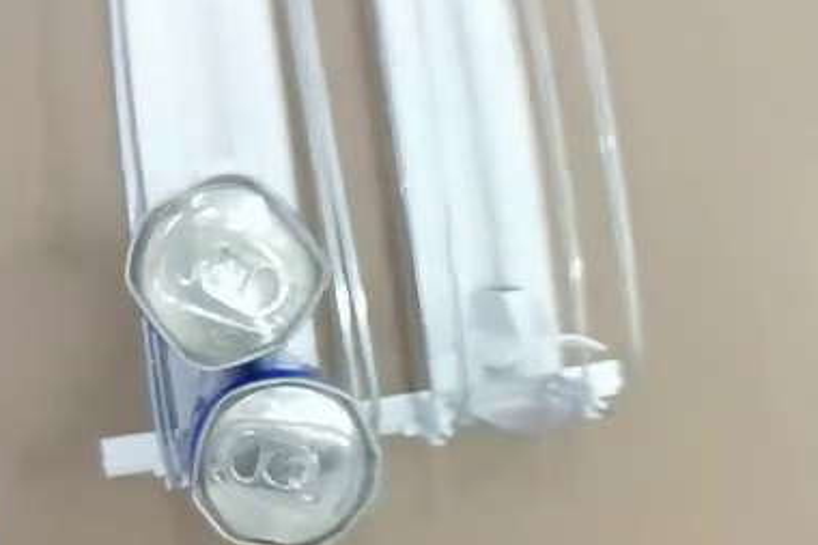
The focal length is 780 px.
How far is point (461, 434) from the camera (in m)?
0.368
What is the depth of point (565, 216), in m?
0.366
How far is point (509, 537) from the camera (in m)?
0.377
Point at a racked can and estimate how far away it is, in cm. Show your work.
Position in the image: (224, 261)
Edges: (158, 205), (289, 336)
Apparent span = √((289 - 158)² + (336 - 205)²) = 185 px
True span ≈ 5.0 cm
Distance from the camera = focal length · true span / apparent span = 780 · 5.0 / 185 = 21.1 cm
